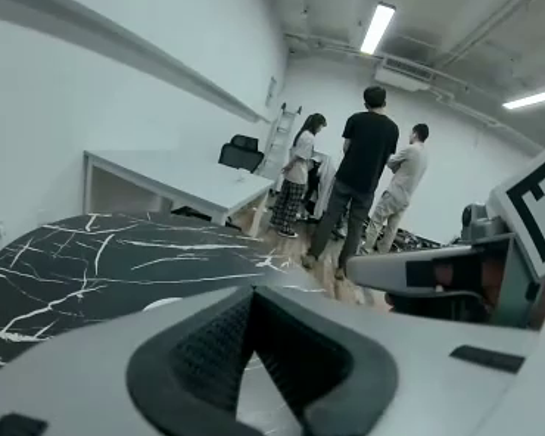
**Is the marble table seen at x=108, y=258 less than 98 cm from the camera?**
yes

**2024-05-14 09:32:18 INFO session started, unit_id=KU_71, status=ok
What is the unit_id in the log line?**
The unit_id is KU_71.

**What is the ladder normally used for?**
Climbing to reach high places.

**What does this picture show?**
Three people stand together at the far end of a white room, seen past a dark marble-patterned surface and a gripper.

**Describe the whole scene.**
A tilted wide-angle view shows a white-walled room with bright ceiling lights and a wood-look floor. Three people stand near a ladder in the background, with a white table and a black chair to the left. A dark surface with white marble veins and part of a gripper fill the foreground.

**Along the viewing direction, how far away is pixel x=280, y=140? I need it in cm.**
around 453 cm

